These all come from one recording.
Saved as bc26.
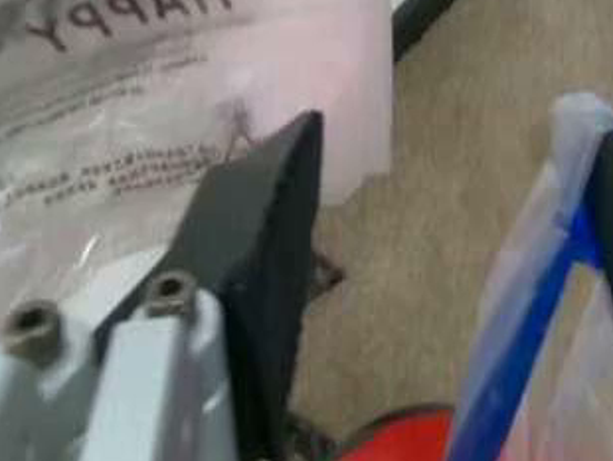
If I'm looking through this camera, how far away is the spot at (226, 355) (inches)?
3.7
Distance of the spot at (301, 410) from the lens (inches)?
20.2
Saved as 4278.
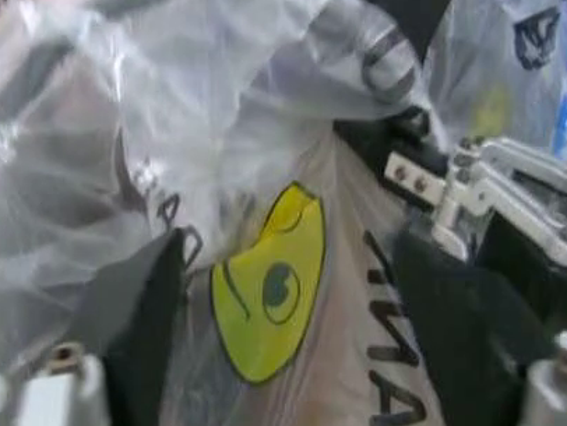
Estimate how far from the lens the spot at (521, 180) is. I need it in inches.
8.2
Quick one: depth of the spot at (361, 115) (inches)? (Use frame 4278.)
8.8
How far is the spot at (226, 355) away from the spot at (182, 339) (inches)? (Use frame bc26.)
0.4
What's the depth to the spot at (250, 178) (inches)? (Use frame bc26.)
4.5
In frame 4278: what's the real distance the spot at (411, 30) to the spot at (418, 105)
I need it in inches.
21.2
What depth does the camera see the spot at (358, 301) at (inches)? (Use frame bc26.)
21.1
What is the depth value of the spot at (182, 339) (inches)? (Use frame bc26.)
3.3
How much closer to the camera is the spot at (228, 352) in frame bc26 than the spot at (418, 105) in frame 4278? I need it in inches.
5.2
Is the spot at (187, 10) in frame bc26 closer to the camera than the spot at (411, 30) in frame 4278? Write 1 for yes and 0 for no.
1
